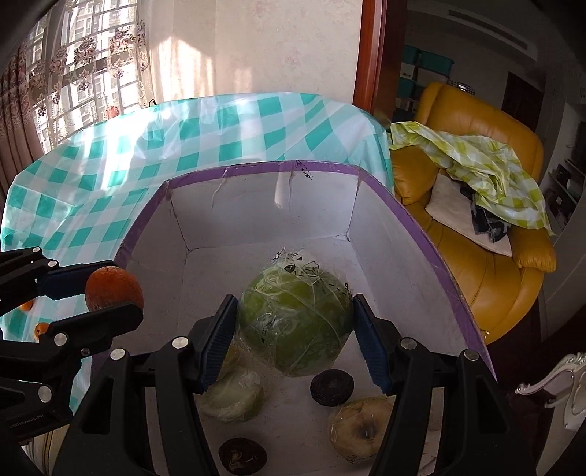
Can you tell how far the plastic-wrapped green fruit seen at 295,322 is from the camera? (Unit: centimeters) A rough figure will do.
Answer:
9cm
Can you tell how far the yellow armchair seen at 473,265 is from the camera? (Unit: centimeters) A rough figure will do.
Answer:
60cm
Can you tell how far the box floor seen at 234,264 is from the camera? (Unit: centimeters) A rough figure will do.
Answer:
29cm
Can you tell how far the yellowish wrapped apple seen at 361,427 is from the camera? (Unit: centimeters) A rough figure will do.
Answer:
13cm
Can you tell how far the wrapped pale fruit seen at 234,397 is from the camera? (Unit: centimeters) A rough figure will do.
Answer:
15cm
